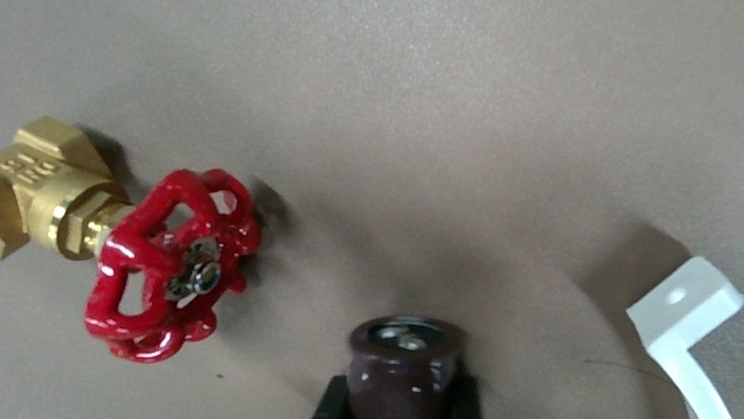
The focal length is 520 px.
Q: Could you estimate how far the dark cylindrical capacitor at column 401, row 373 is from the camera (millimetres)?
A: 131 millimetres
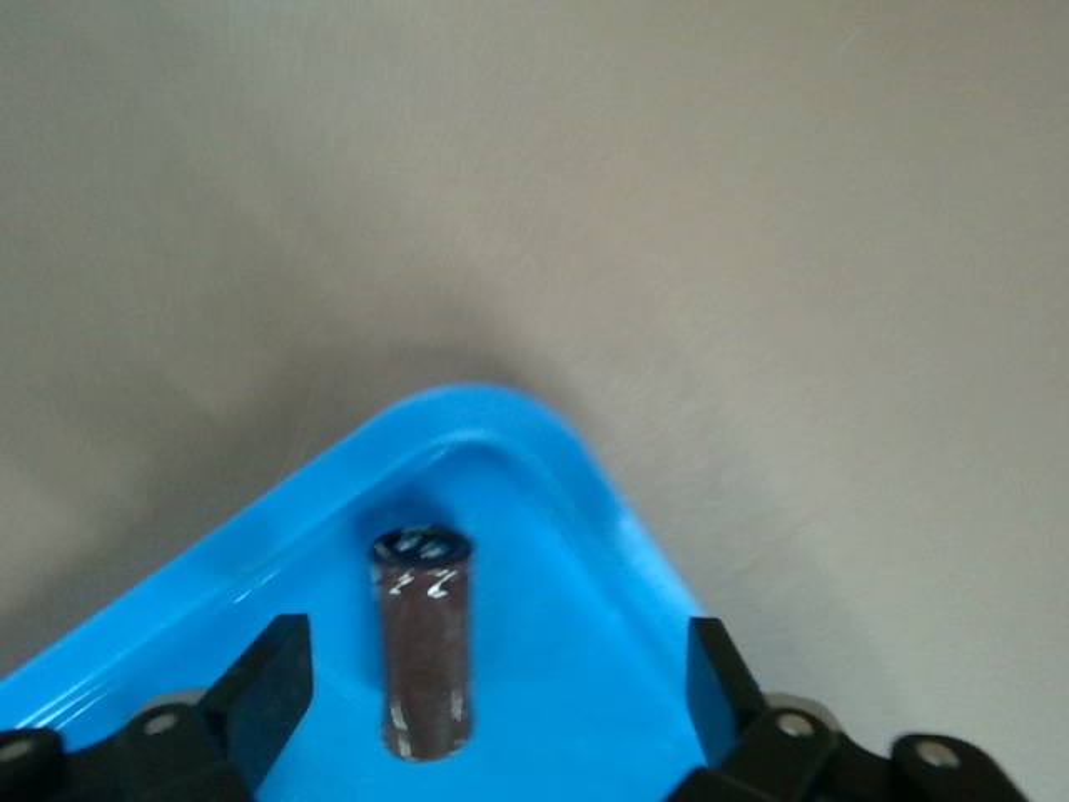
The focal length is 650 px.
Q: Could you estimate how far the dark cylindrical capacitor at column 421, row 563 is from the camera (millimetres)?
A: 160 millimetres
